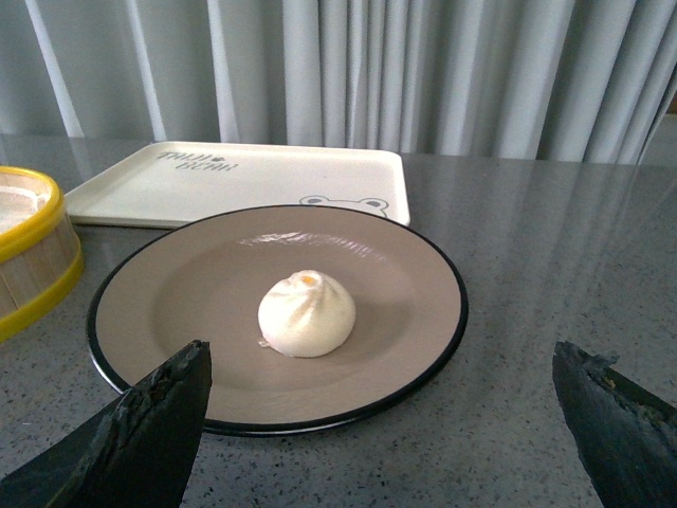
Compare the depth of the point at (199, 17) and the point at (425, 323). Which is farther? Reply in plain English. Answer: The more distant is the point at (199, 17).
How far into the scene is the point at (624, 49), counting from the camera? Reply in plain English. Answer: The point at (624, 49) sits about 57.9 centimetres away.
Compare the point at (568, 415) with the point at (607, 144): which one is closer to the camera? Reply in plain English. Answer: The closer one is the point at (568, 415).
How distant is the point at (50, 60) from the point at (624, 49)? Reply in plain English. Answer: About 84.7 centimetres.
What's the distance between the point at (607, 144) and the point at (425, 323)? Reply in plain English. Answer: ~59.1 centimetres
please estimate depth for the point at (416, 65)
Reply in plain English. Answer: 61.0 centimetres or so.
